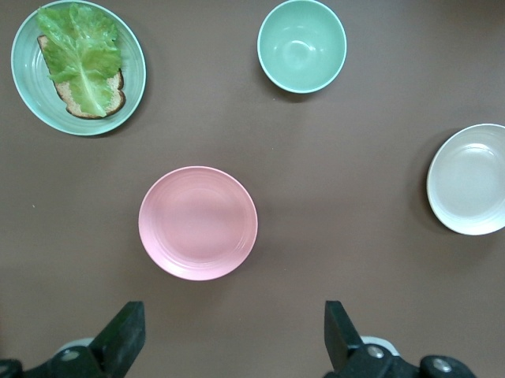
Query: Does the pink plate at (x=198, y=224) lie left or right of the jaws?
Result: left
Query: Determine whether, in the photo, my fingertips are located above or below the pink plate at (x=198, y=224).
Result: below
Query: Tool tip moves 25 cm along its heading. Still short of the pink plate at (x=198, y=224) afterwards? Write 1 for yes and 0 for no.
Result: 1
